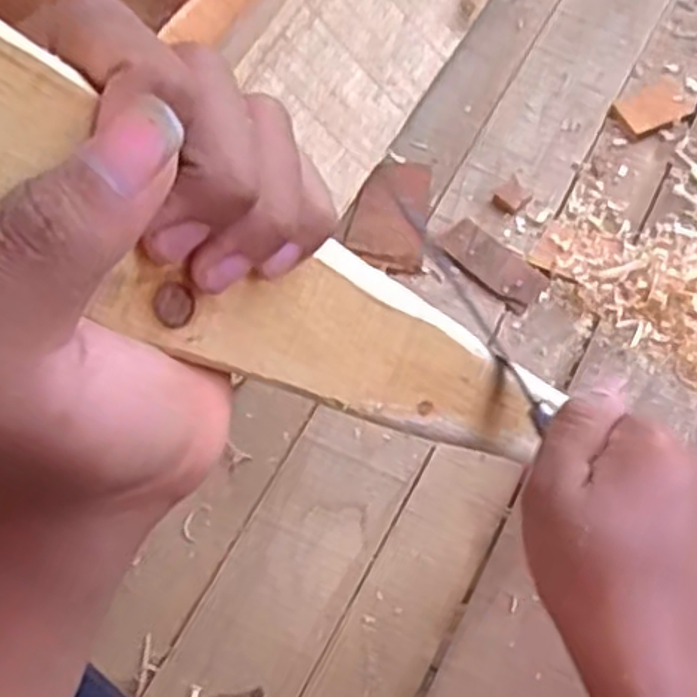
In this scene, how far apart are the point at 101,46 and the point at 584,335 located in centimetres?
49.0

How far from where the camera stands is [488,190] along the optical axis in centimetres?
68.0

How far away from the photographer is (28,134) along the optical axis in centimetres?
17.9

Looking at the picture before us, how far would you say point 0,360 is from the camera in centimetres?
17.8

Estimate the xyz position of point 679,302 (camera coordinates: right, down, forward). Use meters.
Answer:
(0.241, -0.034, 0.609)

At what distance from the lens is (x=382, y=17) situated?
694 mm

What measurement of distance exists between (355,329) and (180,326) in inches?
2.72

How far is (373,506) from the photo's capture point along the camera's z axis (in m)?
0.579

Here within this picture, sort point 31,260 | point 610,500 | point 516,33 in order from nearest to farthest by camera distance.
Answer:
point 31,260 → point 610,500 → point 516,33

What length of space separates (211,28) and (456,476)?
0.364 meters

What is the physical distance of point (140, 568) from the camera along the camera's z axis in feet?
1.879

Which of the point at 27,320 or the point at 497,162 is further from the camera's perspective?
the point at 497,162

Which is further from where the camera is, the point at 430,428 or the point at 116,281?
the point at 430,428

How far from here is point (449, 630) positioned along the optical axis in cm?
54.0

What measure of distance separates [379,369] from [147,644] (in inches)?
13.33

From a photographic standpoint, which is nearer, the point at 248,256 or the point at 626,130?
the point at 248,256

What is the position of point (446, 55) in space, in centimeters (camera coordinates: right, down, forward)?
(8.2, -23.9, 72.1)

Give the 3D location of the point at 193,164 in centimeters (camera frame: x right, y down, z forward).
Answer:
(-3.3, -4.0, 19.7)

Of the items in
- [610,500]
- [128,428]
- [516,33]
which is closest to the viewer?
[128,428]

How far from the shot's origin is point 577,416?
0.335 meters

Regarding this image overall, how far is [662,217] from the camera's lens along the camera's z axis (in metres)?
0.658

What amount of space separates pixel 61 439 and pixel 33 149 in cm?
5.9

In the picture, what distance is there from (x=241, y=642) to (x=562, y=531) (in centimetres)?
29.8
